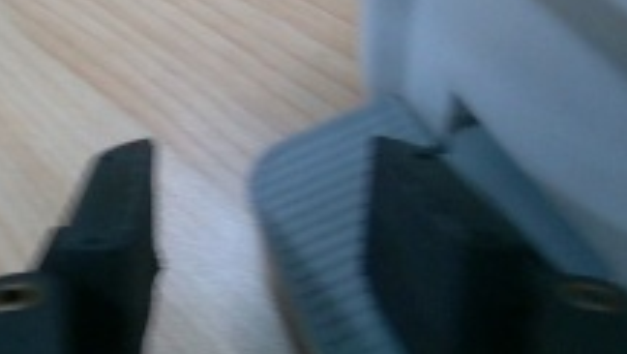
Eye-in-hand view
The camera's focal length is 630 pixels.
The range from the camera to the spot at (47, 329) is 6 cm.
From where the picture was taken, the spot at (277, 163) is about 11 cm away.
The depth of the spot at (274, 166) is 11 cm.
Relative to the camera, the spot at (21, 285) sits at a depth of 7 cm.
